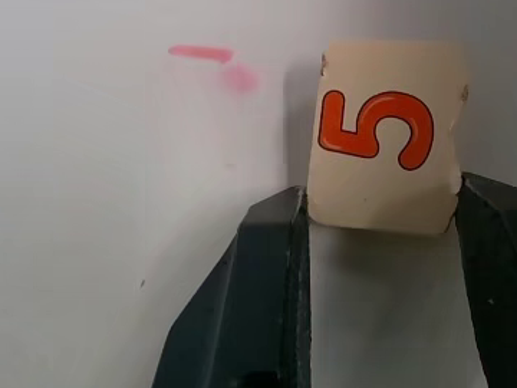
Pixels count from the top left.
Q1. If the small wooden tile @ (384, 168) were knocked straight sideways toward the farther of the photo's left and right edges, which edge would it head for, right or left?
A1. left

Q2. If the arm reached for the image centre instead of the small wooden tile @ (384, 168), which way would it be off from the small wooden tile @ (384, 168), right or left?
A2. left

